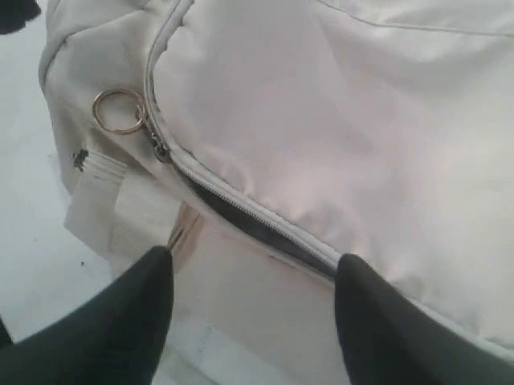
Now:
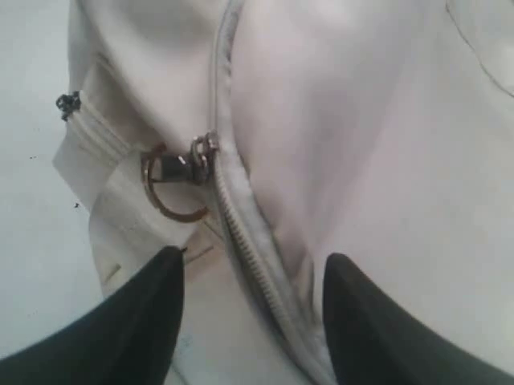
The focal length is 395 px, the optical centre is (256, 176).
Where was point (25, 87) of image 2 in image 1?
[18, 188]
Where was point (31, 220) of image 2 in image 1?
[52, 287]
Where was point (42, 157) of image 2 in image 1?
[47, 237]
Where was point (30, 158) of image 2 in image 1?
[38, 240]
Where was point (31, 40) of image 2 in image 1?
[13, 153]
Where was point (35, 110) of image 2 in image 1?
[31, 203]
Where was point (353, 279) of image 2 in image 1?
on the gripper
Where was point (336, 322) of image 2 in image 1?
on the gripper
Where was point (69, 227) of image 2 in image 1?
[84, 283]
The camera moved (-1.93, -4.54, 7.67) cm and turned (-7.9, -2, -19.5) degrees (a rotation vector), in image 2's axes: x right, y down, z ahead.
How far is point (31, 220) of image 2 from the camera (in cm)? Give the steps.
In image 1: (52, 287)
Lens distortion: small
Corrected for the turn = (52, 287) rotated by (7.9, 2, 19.5) degrees = (57, 161)
Parallax in y = 161 - 220 = -59 px
Pixels from centre = 161 - 176 = -15 px
Depth = (focal length · move down - pixels from centre · move ahead) / parallax = (395 · (-4.54) - (-15) · 7.67) / (-59) = (-1793.3 - (-115.05)) / (-59) = -1678.25 / (-59) = 28.4 cm
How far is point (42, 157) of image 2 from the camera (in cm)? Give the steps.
In image 1: (47, 237)
Lens distortion: small
Corrected for the turn = (47, 237) rotated by (7.9, 2, 19.5) degrees = (65, 113)
Parallax in y = 113 - 157 = -44 px
Pixels from centre = 113 - 176 = -63 px
Depth = (focal length · move down - pixels from centre · move ahead) / parallax = (395 · (-4.54) - (-63) · 7.67) / (-44) = (-1793.3 - (-483.21)) / (-44) = -1310.09 / (-44) = 29.8 cm
